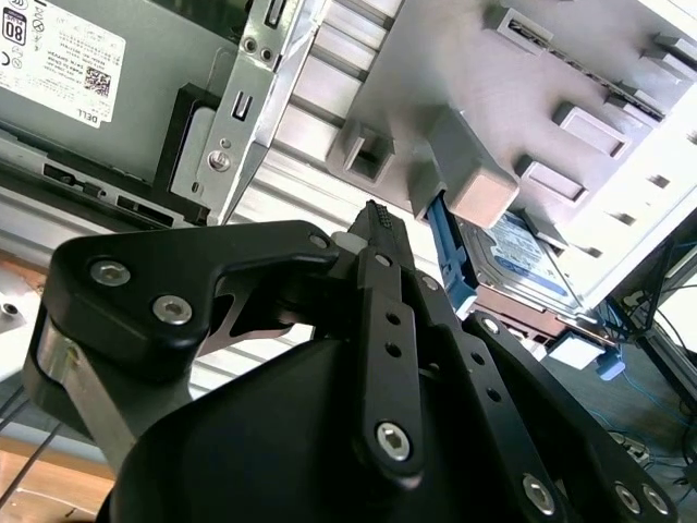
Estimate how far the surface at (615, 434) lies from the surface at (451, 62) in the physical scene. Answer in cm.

It comes to 202.8 centimeters.

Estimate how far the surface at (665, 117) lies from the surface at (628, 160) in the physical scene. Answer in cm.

It comes to 5.5 centimeters.

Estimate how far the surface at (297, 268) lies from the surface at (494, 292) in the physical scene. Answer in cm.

It comes to 16.3 centimeters.

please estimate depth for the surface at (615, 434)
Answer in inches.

Approximately 70.9 inches.

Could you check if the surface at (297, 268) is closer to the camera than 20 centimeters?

Yes.

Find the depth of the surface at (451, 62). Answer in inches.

The surface at (451, 62) sits about 12.3 inches away.

